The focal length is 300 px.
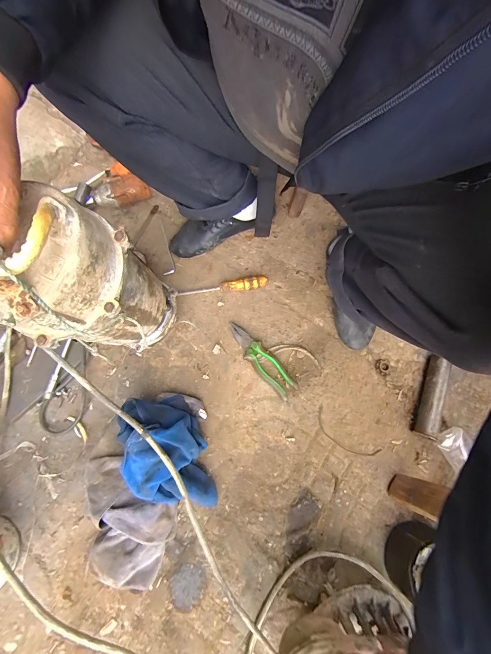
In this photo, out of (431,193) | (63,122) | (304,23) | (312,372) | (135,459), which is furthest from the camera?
(63,122)

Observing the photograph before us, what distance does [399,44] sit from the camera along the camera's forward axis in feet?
0.504

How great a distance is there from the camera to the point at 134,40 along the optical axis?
334 millimetres

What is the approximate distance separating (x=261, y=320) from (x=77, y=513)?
0.516 metres

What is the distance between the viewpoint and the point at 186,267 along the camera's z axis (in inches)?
28.04

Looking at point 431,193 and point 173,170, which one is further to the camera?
point 173,170

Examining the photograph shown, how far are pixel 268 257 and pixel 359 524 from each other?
584 millimetres

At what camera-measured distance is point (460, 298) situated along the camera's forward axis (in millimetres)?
285

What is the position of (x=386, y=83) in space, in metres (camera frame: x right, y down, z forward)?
(0.080, -0.139, 0.171)

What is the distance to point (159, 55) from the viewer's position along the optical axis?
352 mm

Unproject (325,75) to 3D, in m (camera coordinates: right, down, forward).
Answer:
(0.063, -0.198, 0.235)

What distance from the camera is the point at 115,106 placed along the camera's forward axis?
37.1 centimetres

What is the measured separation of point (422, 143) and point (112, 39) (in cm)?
34.7

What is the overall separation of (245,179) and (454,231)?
1.305 ft

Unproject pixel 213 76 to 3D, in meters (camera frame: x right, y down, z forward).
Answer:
(-0.041, -0.322, 0.385)

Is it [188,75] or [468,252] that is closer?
[468,252]

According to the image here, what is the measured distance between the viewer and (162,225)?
0.721m

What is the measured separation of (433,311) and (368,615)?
1.621ft

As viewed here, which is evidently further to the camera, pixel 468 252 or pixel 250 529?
pixel 250 529

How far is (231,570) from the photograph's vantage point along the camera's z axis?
0.535 meters

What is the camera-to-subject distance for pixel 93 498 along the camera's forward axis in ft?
1.661

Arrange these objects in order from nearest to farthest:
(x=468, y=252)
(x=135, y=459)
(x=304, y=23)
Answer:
1. (x=304, y=23)
2. (x=468, y=252)
3. (x=135, y=459)

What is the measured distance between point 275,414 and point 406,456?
0.909 feet
